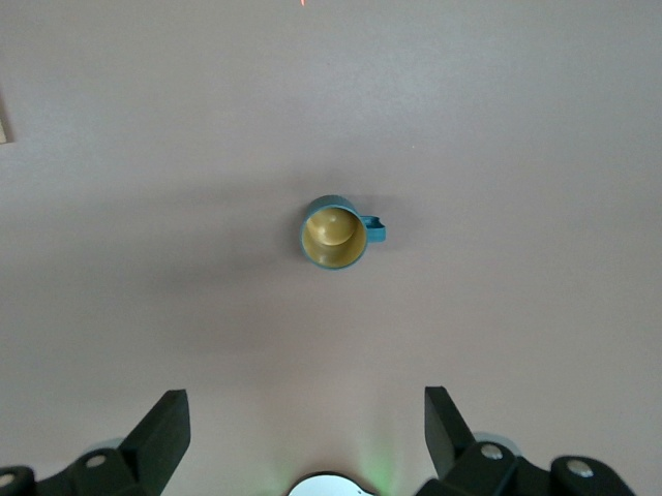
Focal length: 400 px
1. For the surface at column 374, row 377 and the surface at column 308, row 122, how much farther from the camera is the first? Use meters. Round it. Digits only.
0.12
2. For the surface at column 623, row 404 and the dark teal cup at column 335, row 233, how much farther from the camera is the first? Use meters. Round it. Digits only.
0.10
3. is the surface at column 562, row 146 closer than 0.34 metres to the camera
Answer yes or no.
No.
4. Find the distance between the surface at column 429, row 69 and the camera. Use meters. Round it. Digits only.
0.51
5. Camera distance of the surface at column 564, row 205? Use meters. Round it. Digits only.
0.57
